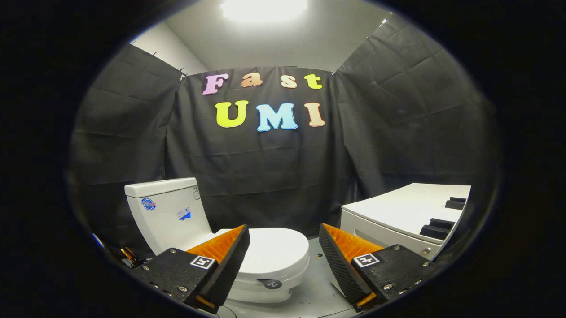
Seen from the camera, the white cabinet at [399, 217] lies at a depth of 8.8 inches.
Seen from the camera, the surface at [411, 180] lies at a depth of 25.0 inches.
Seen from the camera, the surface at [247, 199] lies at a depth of 44.5 inches.
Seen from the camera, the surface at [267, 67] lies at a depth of 54.1 inches.
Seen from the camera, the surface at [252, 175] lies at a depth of 46.0 inches.
